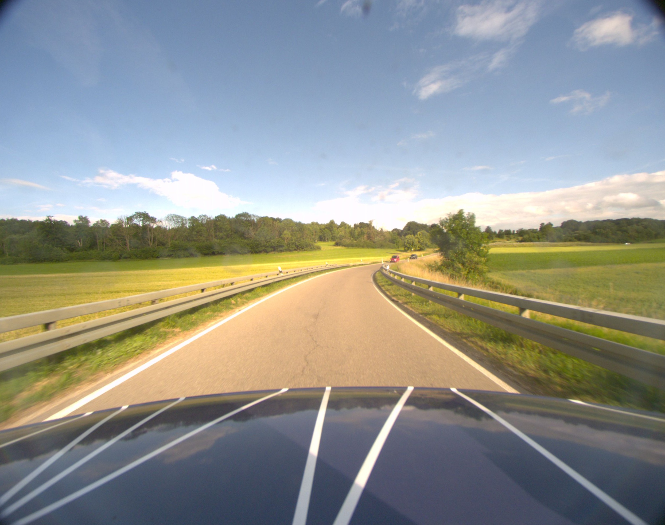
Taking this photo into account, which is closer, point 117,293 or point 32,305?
point 32,305

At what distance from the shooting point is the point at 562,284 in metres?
36.4

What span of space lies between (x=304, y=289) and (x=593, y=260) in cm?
9834

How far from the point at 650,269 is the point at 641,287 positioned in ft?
76.4

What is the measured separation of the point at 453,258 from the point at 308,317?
759 inches

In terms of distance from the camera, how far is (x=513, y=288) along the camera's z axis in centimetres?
3310

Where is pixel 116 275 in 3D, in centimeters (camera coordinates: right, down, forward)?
(-6236, 374, 6885)

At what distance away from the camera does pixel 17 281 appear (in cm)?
5988

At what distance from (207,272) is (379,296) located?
71.4 metres

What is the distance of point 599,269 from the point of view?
47.2 m

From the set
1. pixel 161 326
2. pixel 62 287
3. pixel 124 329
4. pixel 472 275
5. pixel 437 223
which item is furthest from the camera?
pixel 62 287

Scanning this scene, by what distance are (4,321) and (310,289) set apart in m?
35.2

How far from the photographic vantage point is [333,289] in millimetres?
13161

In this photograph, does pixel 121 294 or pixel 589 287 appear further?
pixel 121 294

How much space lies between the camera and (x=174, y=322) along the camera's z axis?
225 inches

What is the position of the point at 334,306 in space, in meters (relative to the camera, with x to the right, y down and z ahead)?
(0.06, 1.62, 8.89)

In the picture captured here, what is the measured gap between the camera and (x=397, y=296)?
35.2 feet

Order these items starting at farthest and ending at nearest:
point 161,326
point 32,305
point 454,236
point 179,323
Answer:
point 32,305 > point 454,236 > point 179,323 > point 161,326

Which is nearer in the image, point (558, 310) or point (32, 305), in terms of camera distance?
point (558, 310)

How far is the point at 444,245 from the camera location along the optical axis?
79.9ft

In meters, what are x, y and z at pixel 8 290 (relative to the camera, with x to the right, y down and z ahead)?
(-64.02, 5.60, 46.86)

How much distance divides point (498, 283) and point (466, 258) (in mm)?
19210

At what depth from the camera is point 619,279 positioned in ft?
127
